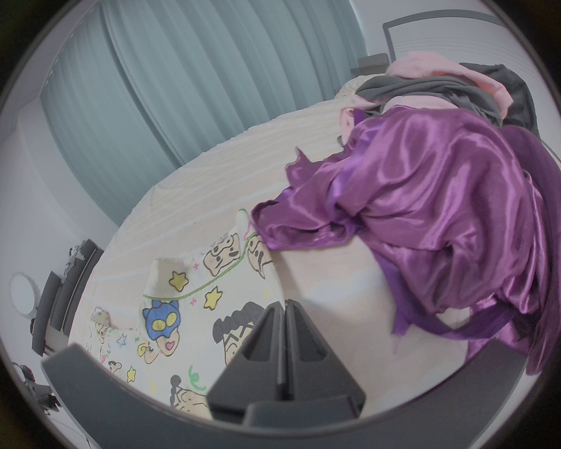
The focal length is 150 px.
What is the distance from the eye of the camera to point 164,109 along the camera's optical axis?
79.5 centimetres

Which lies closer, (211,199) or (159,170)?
(211,199)

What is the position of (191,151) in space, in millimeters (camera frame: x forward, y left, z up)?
(1058, 722, 592)

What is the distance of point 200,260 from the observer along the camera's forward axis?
0.156 meters

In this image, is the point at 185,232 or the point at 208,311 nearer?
the point at 208,311

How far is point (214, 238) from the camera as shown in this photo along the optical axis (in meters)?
0.184

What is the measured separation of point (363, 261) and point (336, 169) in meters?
0.069

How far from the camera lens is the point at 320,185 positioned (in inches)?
4.27

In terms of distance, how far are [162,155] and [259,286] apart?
1.503 meters

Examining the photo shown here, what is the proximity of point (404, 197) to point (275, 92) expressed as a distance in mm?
1193

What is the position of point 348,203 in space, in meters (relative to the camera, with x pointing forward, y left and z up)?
(0.079, -0.038, 0.012)

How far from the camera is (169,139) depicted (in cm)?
95.9

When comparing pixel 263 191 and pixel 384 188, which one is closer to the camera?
pixel 384 188

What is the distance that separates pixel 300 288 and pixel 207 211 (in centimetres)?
21.0

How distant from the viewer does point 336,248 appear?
4.52 inches

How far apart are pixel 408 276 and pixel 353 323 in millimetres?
42

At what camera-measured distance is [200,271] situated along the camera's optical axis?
5.73 inches

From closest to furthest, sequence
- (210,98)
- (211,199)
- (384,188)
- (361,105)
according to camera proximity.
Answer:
1. (384,188)
2. (361,105)
3. (211,199)
4. (210,98)

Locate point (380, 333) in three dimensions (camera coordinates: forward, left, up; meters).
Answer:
(0.066, -0.058, -0.063)

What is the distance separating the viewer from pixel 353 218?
10.0 centimetres

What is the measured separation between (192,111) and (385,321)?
1378 millimetres

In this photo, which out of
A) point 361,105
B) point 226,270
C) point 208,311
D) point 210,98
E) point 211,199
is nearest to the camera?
point 208,311

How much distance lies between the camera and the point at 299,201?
0.124 meters
